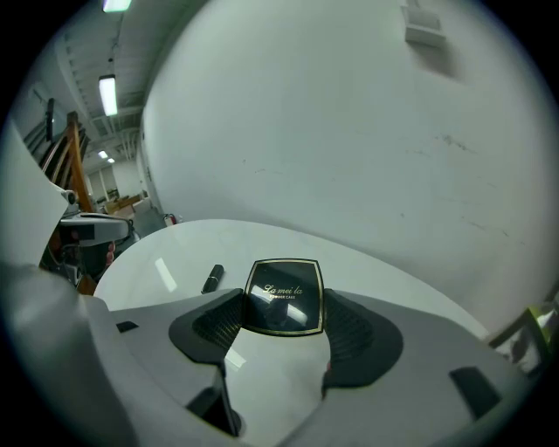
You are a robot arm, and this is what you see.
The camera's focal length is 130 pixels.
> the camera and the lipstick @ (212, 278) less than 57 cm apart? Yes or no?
yes
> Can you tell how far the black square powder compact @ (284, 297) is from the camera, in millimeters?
Roughly 94 mm.
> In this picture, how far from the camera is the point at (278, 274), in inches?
That's 4.1 in.
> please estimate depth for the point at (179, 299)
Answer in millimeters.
Its depth is about 217 mm.
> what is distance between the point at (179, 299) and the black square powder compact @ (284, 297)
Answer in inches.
Around 10.8 in.
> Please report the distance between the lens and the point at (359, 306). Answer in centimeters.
6.0 cm.
